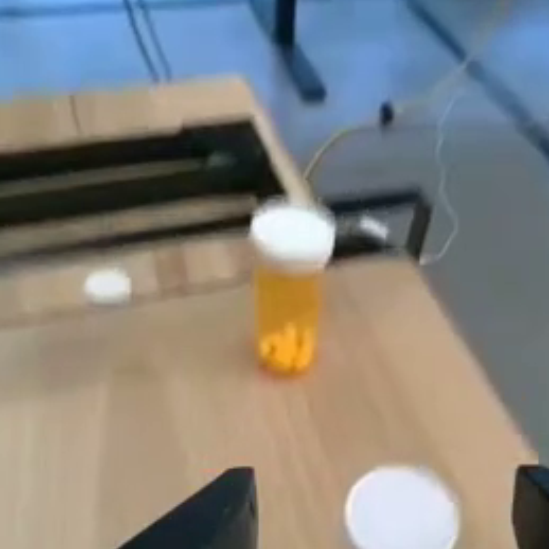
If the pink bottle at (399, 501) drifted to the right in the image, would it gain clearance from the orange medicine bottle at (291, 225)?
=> yes
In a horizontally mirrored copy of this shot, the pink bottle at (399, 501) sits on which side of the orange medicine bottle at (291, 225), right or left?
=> left
